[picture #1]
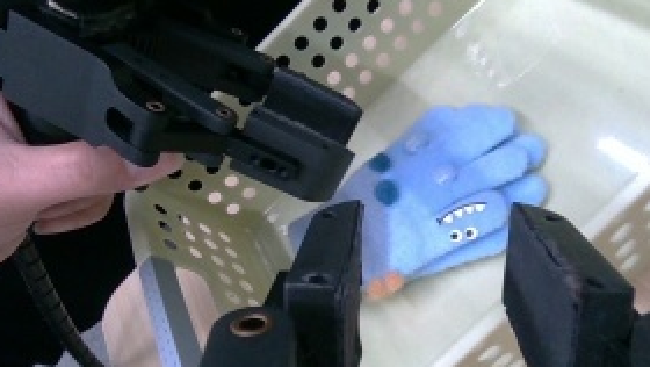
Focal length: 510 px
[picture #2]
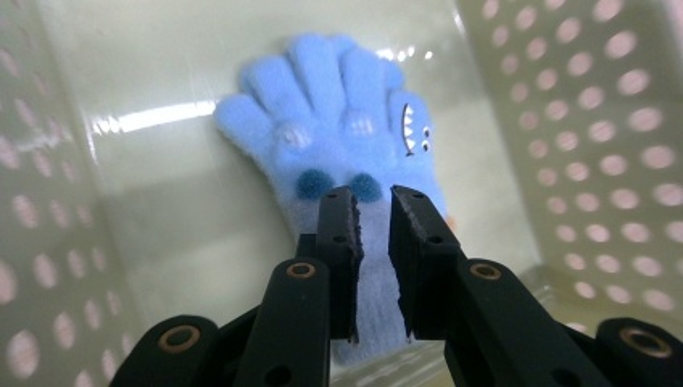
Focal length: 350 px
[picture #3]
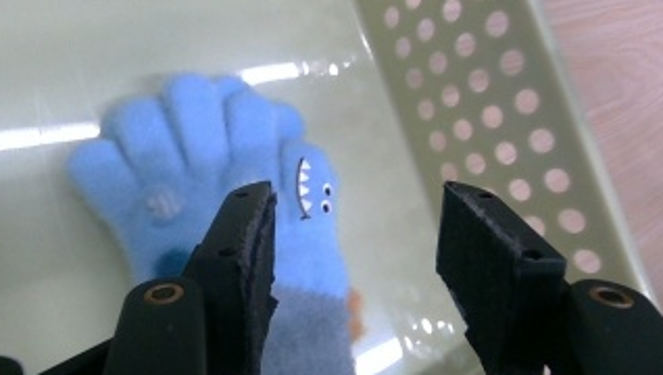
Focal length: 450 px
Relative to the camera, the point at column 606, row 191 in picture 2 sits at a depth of 0.153 metres.
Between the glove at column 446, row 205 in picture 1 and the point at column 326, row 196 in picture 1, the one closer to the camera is the point at column 326, row 196 in picture 1.
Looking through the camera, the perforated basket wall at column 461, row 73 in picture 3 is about 0.184 metres away.
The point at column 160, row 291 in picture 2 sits 0.141 metres from the camera.
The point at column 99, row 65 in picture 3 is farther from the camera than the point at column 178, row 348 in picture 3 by 0.112 metres.
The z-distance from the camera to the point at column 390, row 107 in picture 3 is 0.221 metres.
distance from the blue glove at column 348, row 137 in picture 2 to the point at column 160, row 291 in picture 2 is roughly 0.099 metres
